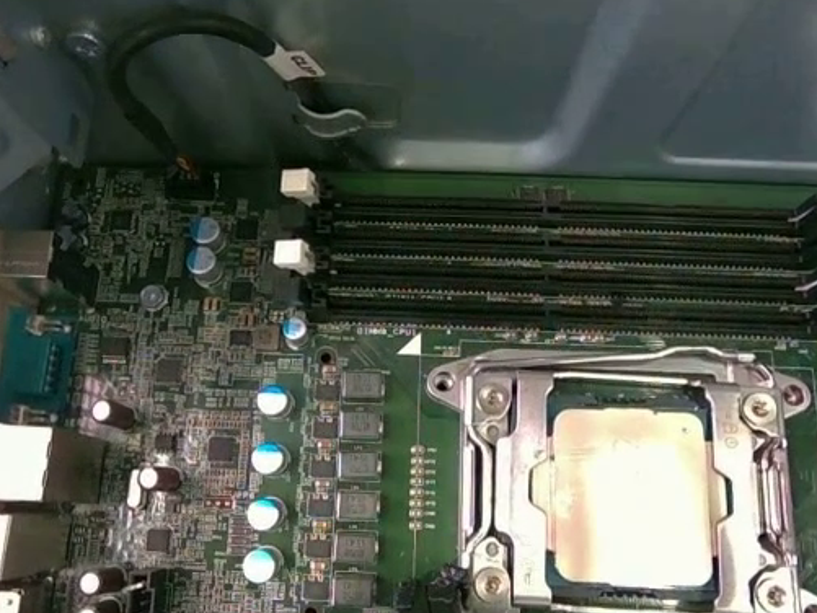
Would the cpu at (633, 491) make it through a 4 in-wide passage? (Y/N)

Y.

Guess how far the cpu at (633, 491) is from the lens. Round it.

Approximately 16 cm.

